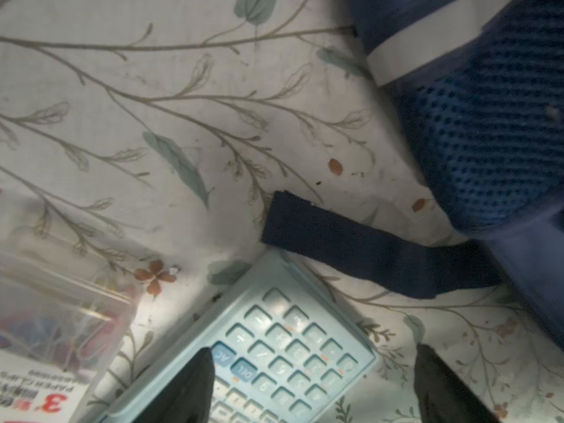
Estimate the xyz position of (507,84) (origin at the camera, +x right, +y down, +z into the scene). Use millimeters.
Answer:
(72, -38, 78)

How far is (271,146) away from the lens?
0.377 ft

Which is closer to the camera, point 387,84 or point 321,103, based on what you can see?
point 387,84

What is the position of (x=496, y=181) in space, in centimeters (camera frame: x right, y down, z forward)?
(7.3, -1.0, 8.4)

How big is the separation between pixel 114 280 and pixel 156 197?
0.037m

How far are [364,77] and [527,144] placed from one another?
6.4cm

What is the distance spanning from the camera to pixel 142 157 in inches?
4.34

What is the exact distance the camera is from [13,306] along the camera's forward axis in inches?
3.77

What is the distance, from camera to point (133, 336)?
131 mm

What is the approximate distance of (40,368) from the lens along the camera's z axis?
100 mm

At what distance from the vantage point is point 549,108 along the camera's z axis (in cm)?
7.8

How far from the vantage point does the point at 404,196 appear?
0.129 meters

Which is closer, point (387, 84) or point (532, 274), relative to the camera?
point (387, 84)

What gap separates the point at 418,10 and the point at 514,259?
0.101m

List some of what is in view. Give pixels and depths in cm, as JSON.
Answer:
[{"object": "loose strap", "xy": [344, 249], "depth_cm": 12.0}, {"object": "paper clip box", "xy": [22, 342], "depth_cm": 9.8}, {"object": "light blue calculator", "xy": [282, 354], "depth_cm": 12.9}]

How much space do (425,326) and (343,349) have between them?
0.060 m

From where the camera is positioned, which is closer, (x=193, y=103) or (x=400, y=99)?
(x=400, y=99)

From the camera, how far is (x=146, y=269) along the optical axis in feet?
0.403
